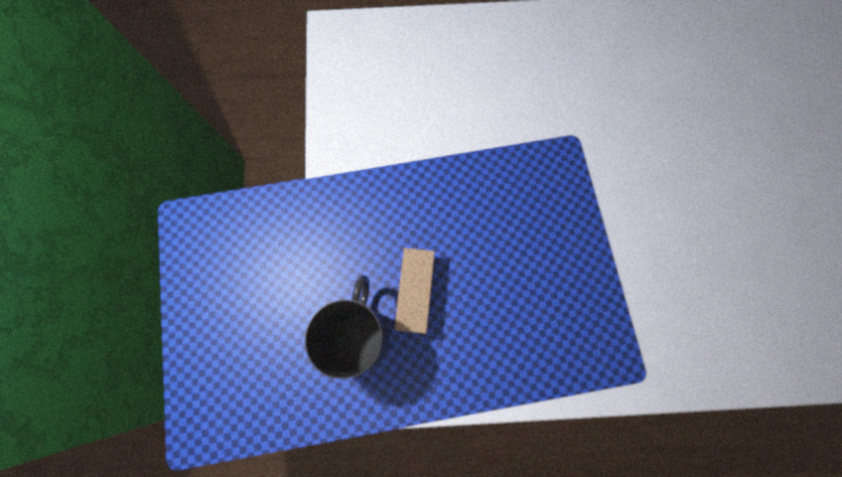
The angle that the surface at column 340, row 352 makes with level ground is 0°.
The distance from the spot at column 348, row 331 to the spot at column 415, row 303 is 0.109 m.
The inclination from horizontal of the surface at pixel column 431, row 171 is 0°.
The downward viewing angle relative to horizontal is 77°.
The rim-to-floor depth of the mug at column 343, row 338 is 0.114 m.
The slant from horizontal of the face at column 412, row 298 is 0°.
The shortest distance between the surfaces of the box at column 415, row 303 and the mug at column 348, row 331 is 0.011 m.
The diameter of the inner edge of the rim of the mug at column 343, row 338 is 0.086 m.
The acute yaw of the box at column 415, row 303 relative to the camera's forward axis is 7°.
